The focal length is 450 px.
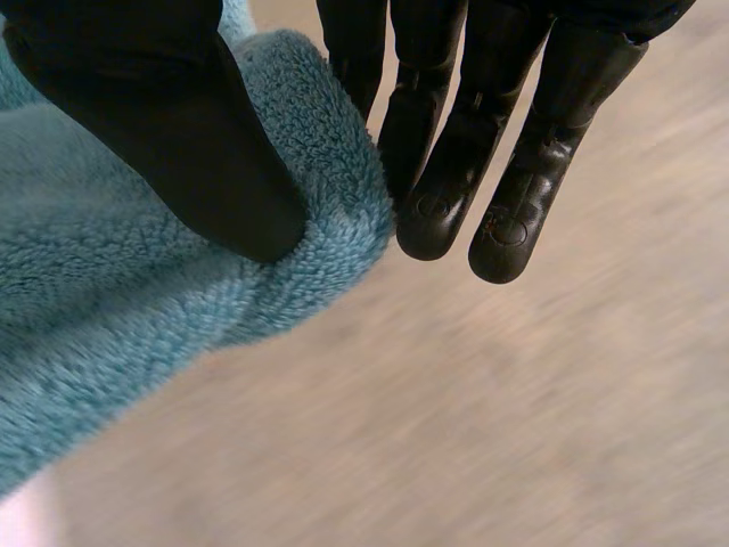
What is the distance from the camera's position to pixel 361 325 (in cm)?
56.4

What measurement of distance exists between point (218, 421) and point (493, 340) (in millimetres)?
355

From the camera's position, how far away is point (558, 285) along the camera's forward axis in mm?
573

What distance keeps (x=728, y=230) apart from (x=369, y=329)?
482 mm

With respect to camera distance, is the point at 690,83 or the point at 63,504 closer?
the point at 63,504

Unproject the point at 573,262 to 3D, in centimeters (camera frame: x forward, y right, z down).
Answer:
(57.7, 27.5, -0.9)

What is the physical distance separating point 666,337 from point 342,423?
42.1cm

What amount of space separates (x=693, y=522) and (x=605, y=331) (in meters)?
0.243

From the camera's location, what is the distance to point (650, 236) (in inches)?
22.60

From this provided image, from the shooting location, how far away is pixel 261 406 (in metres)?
0.549

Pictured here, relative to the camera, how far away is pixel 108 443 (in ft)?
1.770

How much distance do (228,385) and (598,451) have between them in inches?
18.14

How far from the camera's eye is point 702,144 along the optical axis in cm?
58.8

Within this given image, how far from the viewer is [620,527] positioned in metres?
0.532

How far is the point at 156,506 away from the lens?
53.0 cm

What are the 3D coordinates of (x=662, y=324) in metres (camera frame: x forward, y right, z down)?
(0.563, 0.382, 0.069)

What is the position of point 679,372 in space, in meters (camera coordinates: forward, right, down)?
(0.556, 0.399, 0.128)

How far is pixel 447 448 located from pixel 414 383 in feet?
0.285

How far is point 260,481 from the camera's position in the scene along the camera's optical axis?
53.6 cm
